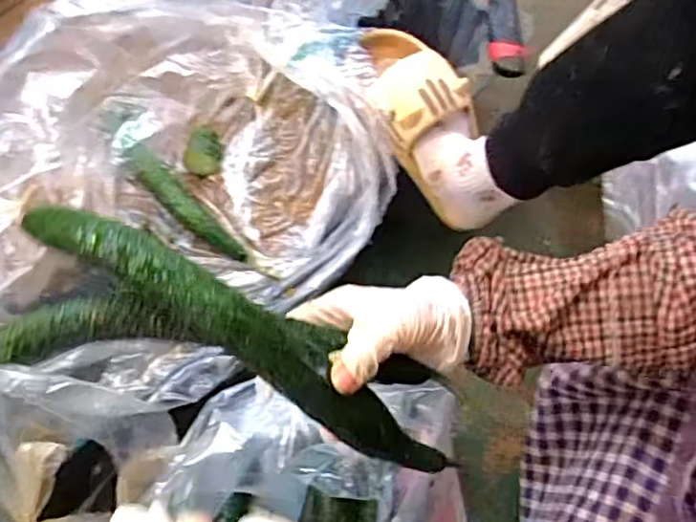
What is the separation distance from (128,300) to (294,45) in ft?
1.47

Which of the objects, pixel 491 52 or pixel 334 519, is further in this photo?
pixel 491 52

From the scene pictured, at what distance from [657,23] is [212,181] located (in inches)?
18.24

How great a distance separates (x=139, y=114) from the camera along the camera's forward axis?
667 mm

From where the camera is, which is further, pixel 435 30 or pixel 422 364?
pixel 435 30

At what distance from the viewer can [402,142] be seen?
0.68 meters

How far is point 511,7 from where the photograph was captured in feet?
2.52

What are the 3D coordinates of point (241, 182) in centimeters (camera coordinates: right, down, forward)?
(-12.1, -9.0, 70.6)

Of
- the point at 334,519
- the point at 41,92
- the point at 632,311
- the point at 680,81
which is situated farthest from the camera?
the point at 41,92

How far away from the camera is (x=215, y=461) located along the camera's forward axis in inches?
19.97

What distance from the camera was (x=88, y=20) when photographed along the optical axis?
664mm

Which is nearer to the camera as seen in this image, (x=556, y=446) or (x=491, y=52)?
(x=556, y=446)

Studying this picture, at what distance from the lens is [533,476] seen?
1.977 ft

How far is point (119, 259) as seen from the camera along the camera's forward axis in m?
0.35

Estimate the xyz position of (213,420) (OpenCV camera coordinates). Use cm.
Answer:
(-11.0, 13.0, 50.8)

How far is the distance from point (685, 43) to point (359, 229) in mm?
349

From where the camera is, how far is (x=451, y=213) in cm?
70.2

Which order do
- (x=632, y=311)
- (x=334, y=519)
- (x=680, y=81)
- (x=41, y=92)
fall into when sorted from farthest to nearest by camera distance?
1. (x=41, y=92)
2. (x=334, y=519)
3. (x=680, y=81)
4. (x=632, y=311)

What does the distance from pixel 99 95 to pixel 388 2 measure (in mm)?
380

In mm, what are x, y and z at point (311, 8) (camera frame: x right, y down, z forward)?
(-44, -302, 742)

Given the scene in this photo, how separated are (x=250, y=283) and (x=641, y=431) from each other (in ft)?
1.29

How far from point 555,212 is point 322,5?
38.5 centimetres

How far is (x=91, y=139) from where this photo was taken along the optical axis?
61.6cm
